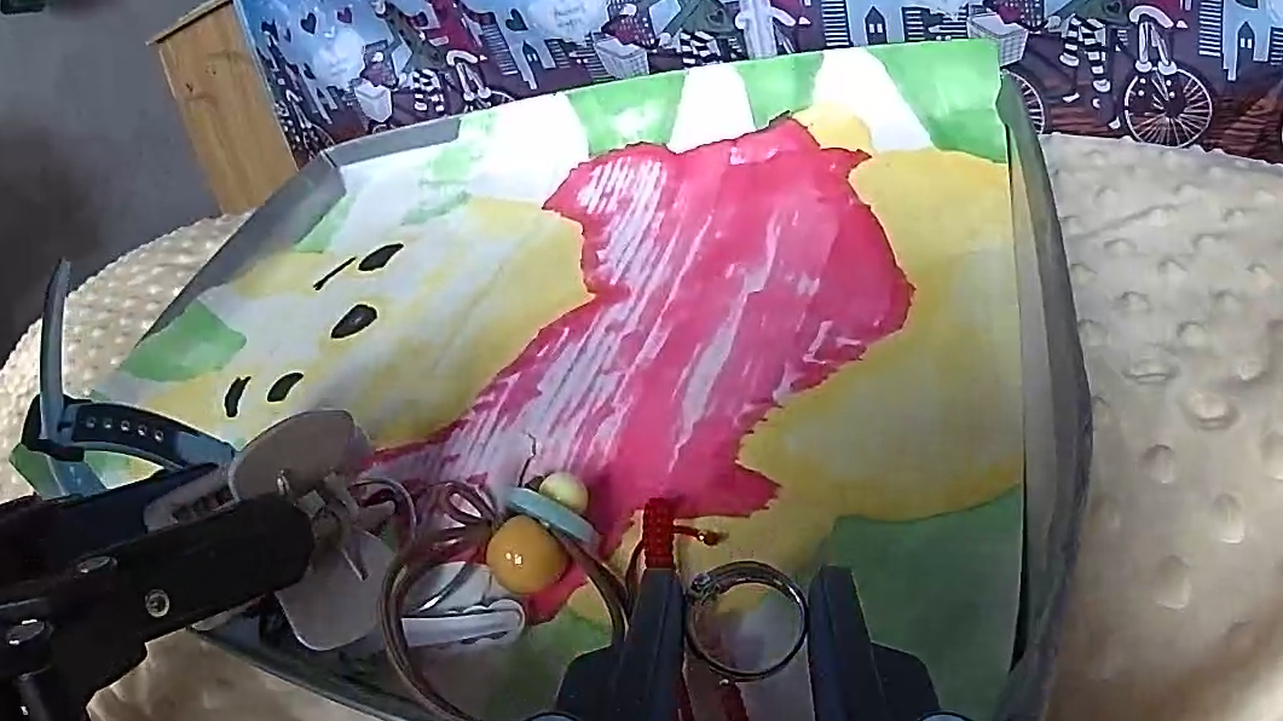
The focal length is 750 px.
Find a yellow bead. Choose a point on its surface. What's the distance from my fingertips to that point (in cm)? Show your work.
Where the fingertips would meet: at (740, 607), depth ≈ 12.9 cm
Yellow bead: at (524, 555), depth ≈ 16.0 cm
Forward = object depth − fingertip depth = 16.0 − 12.9 = 3.1 cm
Right of the fingertips ≈ -4.8 cm
Down from the fingertips ≈ -0.2 cm
Total distance = √(forward² + right² + down²) = √(3.1² + (-4.8)² + (-0.2)²) = 5.7 cm
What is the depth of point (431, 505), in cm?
19.3
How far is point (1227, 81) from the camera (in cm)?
55.1
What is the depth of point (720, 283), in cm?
23.9
